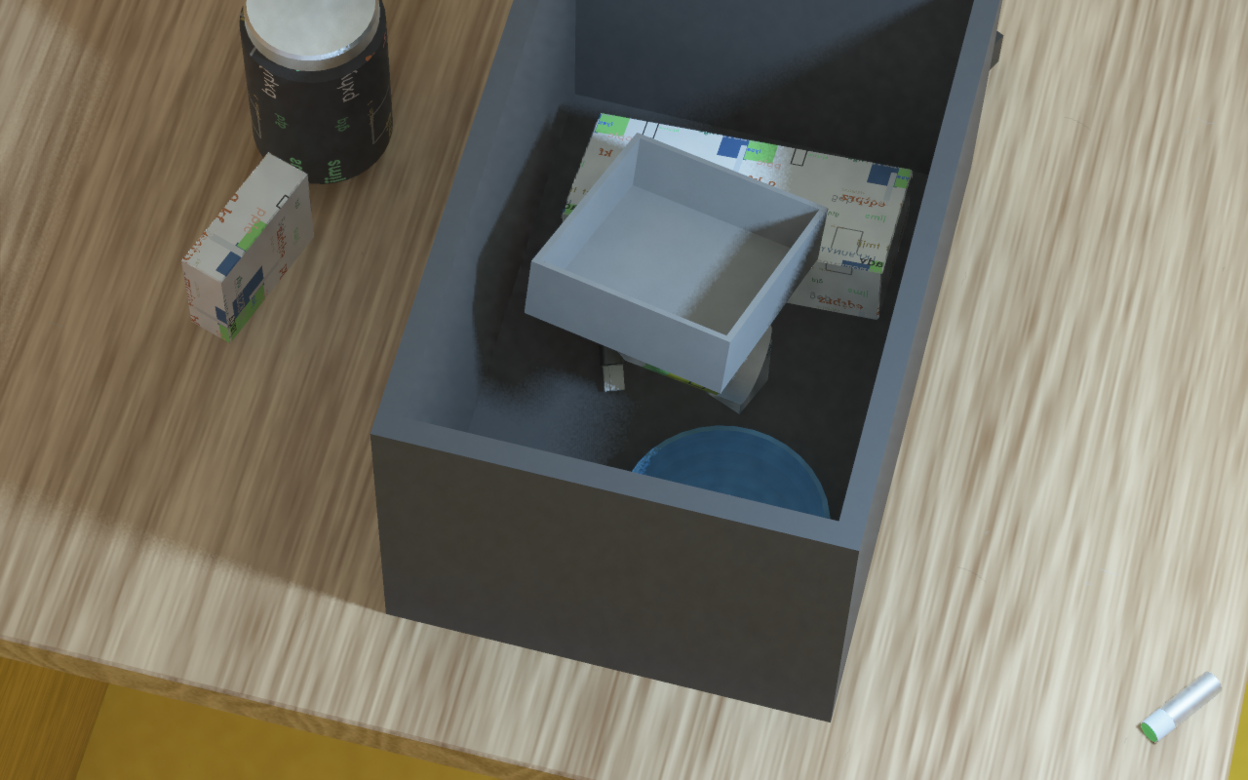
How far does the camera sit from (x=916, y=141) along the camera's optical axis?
7.424 feet

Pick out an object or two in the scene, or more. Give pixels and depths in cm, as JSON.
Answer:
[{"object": "plug", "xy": [611, 369], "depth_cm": 220.8}, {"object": "box", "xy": [249, 248], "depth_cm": 217.8}]

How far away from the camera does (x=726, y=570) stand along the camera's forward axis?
1.99m

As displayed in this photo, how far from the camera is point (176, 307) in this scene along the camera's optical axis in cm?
224.1

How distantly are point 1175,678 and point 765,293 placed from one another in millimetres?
330

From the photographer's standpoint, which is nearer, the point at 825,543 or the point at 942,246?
the point at 825,543

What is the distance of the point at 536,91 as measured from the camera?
215.5cm

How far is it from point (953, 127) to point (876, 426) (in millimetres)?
191

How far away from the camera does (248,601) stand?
7.053 feet

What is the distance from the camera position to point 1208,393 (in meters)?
2.23

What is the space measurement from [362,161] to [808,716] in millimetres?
440

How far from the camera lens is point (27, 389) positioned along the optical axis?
2.21m

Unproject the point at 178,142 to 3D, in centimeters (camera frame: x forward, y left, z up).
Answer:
(229.5, 27.1, 15.0)

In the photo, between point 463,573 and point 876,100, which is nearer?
point 463,573

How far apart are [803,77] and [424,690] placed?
431mm

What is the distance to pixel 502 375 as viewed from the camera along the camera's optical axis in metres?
2.22

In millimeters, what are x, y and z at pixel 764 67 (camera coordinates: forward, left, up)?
(2236, -83, 191)
